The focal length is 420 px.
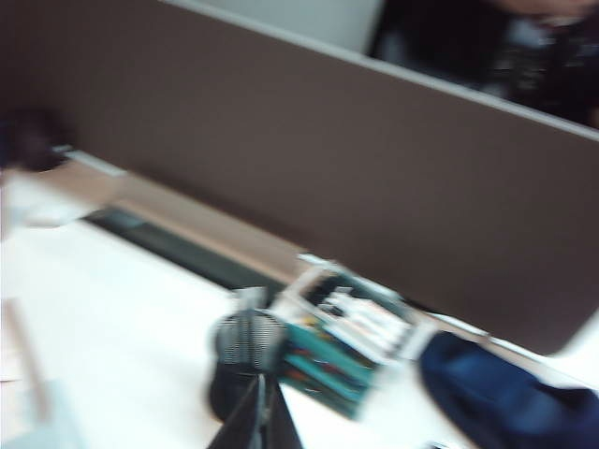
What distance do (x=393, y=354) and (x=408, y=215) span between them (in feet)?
0.642

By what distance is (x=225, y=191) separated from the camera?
2.376 ft

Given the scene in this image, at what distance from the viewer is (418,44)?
110.3 cm

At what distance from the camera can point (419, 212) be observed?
0.597 m

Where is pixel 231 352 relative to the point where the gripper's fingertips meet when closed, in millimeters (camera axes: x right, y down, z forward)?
(-70, 101, 362)

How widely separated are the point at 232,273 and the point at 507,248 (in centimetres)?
40.7

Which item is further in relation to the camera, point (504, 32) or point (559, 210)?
point (504, 32)

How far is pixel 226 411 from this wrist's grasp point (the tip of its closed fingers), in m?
0.436

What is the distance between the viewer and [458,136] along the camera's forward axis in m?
0.526

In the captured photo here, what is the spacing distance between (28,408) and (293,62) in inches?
20.16

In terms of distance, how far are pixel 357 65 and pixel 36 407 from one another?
539 mm

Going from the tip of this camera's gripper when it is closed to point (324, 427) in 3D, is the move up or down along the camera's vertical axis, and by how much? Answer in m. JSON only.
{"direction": "down", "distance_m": 0.203}

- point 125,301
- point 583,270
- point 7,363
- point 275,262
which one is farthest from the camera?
point 275,262

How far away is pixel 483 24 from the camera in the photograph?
1.021 meters

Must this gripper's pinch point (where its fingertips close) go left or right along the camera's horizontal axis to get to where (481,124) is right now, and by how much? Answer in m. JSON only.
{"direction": "right", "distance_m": 0.219}

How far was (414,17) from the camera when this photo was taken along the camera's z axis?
3.573 feet

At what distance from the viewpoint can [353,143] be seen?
0.588 metres

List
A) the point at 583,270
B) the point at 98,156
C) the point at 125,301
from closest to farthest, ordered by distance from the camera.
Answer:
the point at 583,270, the point at 125,301, the point at 98,156

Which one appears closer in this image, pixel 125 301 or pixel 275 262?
pixel 125 301

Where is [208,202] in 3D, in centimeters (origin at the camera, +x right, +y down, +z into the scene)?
(-17.0, -3.6, 75.0)

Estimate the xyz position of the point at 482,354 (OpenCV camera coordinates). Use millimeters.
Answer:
(236, 174, 569)

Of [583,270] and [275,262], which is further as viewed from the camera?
[275,262]

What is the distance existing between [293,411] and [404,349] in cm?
15.3

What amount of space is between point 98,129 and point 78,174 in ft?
0.337

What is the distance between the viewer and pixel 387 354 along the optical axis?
1.717 ft

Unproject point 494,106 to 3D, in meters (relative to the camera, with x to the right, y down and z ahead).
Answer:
(0.220, -0.136, 0.496)

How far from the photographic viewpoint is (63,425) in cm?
45.0
